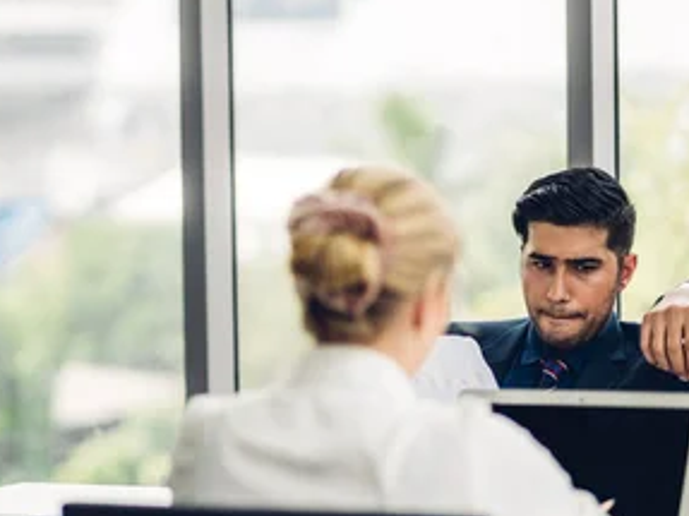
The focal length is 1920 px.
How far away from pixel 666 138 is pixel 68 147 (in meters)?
1.43

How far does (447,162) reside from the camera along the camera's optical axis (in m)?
4.34

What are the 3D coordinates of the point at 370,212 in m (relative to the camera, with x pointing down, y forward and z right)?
(-0.05, 1.96, 0.03)

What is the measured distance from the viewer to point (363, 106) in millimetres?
4368

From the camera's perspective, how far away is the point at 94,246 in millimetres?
4602

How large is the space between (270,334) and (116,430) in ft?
1.50

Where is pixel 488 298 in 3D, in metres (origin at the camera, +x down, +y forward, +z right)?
(0.09, 4.28, 0.32)

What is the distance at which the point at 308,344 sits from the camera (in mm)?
2006

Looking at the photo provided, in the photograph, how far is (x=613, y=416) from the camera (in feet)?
8.42

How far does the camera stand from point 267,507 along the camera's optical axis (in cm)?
176

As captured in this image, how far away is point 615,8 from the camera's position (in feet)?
13.8

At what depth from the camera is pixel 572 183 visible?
343 centimetres

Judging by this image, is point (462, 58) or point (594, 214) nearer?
point (594, 214)

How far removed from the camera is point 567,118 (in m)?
4.21

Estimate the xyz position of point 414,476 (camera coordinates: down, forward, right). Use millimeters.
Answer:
(213, 1862, 68)

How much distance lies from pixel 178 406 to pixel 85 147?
658 millimetres

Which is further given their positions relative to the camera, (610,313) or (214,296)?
(214,296)

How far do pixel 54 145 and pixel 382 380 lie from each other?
2817 mm

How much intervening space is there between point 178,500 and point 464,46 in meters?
2.42

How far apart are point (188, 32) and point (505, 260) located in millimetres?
914
